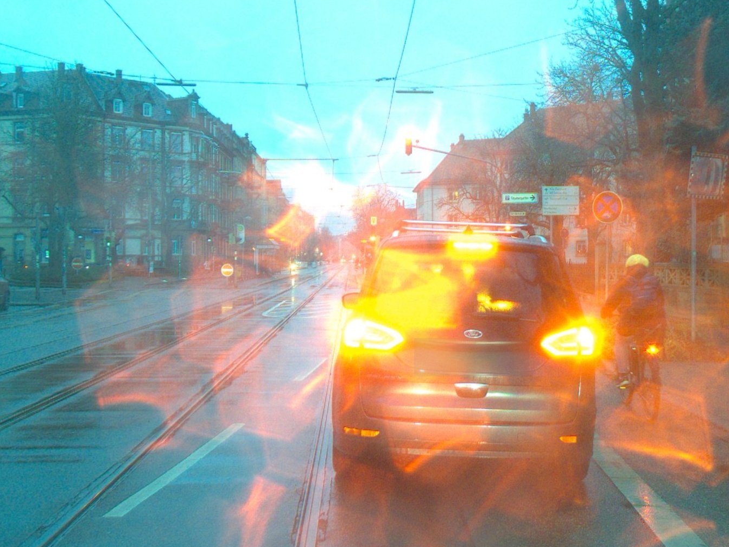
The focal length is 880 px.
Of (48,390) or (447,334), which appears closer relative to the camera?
(447,334)

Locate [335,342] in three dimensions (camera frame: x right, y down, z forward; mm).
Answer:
(-179, 418, 5599)

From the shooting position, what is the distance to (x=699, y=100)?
2100 cm

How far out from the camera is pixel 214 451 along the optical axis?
720 cm

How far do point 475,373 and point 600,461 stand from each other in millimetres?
939

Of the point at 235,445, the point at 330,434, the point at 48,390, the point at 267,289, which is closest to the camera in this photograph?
the point at 330,434

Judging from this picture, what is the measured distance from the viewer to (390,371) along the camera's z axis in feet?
18.0

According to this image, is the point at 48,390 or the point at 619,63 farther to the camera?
the point at 619,63

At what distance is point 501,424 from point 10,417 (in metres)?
5.63

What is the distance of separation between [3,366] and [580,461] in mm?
10413

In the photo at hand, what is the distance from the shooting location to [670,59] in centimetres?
1758

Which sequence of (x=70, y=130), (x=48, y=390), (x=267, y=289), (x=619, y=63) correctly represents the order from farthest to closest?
(x=70, y=130)
(x=267, y=289)
(x=619, y=63)
(x=48, y=390)

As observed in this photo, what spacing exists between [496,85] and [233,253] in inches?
742

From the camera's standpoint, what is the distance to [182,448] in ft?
24.2

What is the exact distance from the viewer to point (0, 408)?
9526 millimetres

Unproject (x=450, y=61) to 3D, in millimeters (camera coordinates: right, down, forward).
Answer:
(528, -1243, 5339)

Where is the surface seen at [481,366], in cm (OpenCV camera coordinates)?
(73, 56, 546)

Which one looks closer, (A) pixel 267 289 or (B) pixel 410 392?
(B) pixel 410 392

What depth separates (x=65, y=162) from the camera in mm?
57495

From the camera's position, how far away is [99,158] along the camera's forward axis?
211ft

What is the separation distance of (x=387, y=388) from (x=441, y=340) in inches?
18.2

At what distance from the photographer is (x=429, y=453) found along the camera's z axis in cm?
545

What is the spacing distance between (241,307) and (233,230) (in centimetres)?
395
